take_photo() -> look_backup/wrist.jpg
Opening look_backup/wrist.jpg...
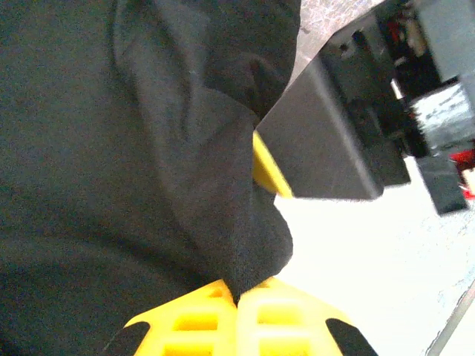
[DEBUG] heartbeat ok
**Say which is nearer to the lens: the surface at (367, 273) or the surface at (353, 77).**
the surface at (353, 77)

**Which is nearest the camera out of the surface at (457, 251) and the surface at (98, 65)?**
the surface at (98, 65)

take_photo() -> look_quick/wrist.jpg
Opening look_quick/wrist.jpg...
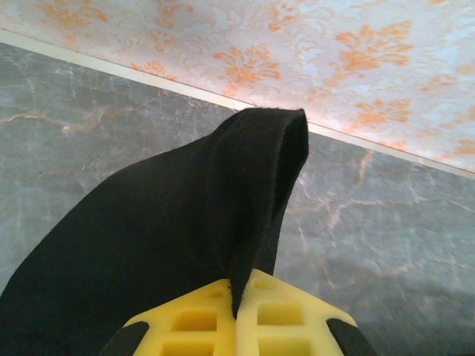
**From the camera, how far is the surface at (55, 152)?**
about 21.2 centimeters

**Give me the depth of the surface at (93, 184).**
about 21.7 centimeters

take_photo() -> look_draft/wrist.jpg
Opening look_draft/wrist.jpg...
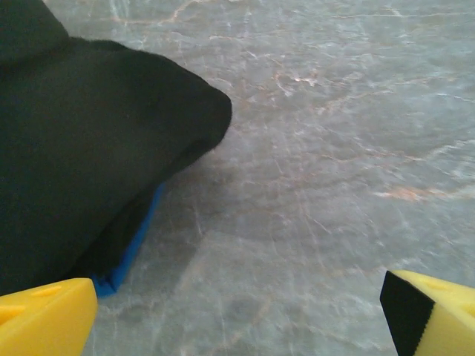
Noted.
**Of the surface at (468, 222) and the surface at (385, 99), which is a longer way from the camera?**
the surface at (385, 99)

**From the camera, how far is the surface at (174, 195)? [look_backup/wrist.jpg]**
about 17.3 centimeters

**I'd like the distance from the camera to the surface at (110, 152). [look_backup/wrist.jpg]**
about 18.8 centimeters

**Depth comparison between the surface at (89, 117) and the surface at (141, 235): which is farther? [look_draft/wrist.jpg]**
the surface at (141, 235)

